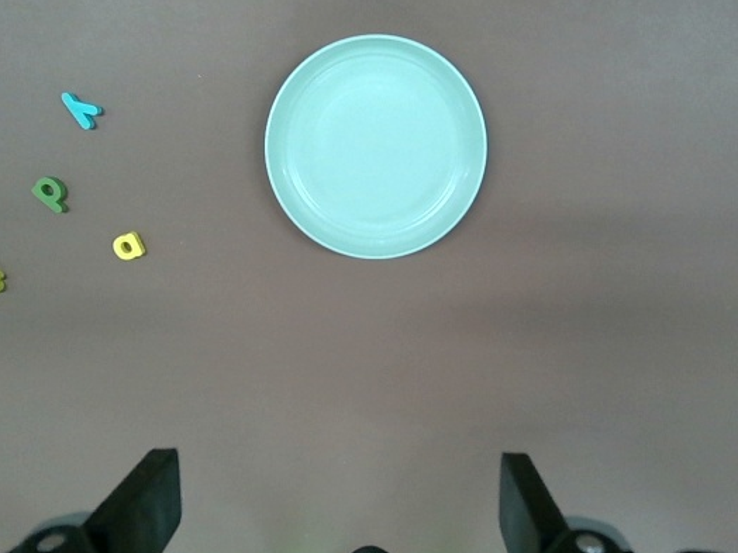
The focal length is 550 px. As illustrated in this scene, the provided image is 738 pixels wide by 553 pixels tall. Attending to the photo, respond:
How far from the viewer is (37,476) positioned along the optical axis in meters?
0.631

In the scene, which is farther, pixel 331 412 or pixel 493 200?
pixel 331 412

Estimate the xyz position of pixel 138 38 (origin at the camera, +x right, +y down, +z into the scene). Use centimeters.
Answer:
(-20.3, -21.0, 47.8)

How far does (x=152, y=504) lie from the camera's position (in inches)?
5.28

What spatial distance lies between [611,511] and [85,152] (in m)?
0.701

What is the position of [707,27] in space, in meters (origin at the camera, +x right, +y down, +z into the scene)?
(0.305, -0.224, 0.475)

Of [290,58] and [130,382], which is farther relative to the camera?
[130,382]

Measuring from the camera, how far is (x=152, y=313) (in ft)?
1.854

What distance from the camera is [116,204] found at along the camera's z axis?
527 millimetres

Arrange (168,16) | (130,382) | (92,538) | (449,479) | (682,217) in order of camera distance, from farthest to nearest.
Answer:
(449,479) > (130,382) > (682,217) > (168,16) > (92,538)

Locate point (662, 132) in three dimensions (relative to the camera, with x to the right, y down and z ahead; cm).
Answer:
(27.9, -13.6, 50.5)

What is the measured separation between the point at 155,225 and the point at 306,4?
0.822 feet

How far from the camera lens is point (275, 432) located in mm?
612

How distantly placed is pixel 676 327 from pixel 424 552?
0.397 m

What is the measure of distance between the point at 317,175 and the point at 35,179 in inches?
10.58

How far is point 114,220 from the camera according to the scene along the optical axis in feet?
1.748

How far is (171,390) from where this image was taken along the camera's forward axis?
1.953ft

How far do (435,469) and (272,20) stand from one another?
50.0 centimetres

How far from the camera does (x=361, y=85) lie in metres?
0.485

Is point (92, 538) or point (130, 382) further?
point (130, 382)

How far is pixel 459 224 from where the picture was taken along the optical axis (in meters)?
0.533

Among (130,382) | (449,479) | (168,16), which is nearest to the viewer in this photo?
(168,16)

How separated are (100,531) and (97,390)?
0.540 metres
